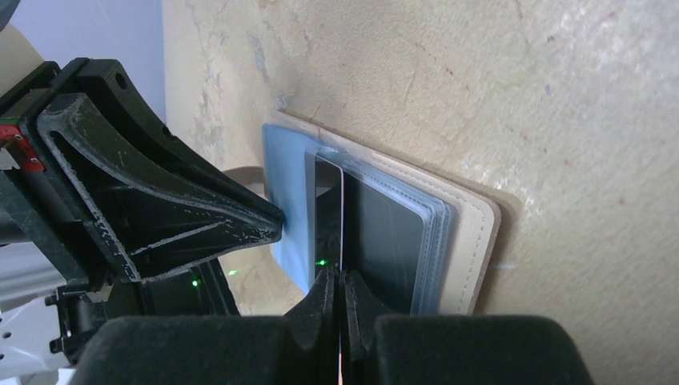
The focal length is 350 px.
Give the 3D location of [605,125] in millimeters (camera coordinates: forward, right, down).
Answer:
(79, 60, -16)

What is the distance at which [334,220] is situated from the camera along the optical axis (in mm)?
172

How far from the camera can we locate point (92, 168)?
146 mm

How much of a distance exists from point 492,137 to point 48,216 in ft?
0.590

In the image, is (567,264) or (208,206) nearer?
(567,264)

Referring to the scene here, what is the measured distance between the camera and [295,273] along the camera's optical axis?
0.216 m

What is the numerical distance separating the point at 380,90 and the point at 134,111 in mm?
117

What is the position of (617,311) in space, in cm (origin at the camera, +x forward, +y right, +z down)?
(8.4, 6.6, 2.8)

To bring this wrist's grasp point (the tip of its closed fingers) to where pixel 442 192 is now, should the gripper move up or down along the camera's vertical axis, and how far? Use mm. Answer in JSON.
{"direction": "up", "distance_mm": 37}

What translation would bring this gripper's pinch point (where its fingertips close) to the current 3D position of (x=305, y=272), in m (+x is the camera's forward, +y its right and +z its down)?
(0.057, -0.021, 0.008)

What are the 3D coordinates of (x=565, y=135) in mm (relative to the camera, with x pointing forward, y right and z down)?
(86, 55, -15)

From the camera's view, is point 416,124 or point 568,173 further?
point 416,124

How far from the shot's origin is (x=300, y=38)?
180 mm

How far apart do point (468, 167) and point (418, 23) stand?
5.2 centimetres

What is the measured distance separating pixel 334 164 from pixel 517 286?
96 mm

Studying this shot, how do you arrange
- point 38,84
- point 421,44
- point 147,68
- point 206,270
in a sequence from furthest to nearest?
point 147,68, point 206,270, point 38,84, point 421,44

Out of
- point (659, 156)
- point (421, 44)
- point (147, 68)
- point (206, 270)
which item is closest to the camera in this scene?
point (659, 156)

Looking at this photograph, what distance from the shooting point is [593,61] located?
7.9 centimetres

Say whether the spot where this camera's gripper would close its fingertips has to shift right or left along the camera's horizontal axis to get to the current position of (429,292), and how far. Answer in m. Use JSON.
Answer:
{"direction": "right", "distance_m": 0.034}

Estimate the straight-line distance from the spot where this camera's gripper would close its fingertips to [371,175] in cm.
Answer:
4.7

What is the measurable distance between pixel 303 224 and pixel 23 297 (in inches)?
24.37

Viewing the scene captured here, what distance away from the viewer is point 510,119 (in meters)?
0.098

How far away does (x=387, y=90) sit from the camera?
13.5 cm

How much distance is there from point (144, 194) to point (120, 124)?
3.4 cm

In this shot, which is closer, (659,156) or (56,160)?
(659,156)

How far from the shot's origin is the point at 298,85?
0.621ft

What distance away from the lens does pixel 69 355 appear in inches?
13.07
